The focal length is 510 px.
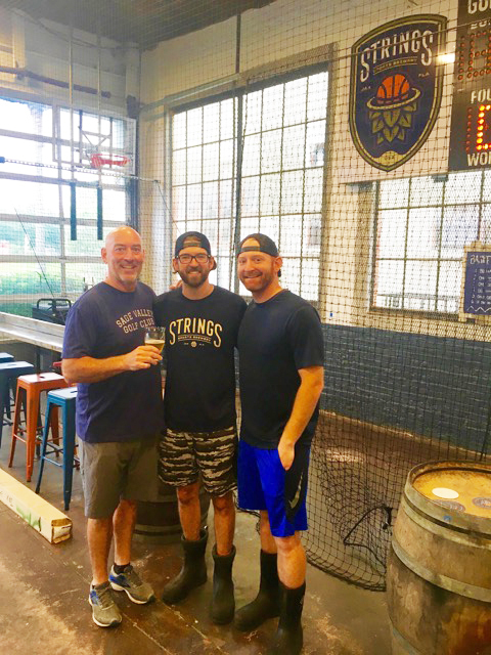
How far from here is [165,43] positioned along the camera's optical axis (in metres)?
6.73

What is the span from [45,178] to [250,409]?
5484mm

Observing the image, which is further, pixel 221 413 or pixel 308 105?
pixel 308 105

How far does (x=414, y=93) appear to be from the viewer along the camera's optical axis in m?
4.21

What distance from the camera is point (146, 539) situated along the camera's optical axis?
269cm

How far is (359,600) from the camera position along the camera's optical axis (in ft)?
7.41

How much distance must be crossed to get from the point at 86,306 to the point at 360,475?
2568mm

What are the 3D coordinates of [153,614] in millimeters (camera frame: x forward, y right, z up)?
(2139, -384, -1203)

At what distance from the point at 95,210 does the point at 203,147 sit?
66.8 inches

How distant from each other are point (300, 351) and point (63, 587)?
158cm

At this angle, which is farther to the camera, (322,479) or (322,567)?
(322,479)

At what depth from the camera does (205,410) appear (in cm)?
206

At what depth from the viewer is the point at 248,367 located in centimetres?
194

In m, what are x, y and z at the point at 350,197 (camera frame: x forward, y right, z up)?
(4.93, 1.01, 1.26)

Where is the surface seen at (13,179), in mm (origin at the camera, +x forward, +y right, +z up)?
(6121, -2779, 1773)

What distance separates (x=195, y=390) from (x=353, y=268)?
10.7ft

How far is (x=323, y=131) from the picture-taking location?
515 cm

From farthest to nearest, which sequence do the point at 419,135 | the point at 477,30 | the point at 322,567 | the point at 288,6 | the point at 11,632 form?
the point at 288,6
the point at 419,135
the point at 477,30
the point at 322,567
the point at 11,632

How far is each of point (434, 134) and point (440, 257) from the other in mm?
1013

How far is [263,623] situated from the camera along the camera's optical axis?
209 cm

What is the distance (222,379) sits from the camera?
2.08m

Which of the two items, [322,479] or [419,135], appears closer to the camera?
[322,479]

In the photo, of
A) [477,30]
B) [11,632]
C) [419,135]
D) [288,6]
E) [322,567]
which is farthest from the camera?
[288,6]
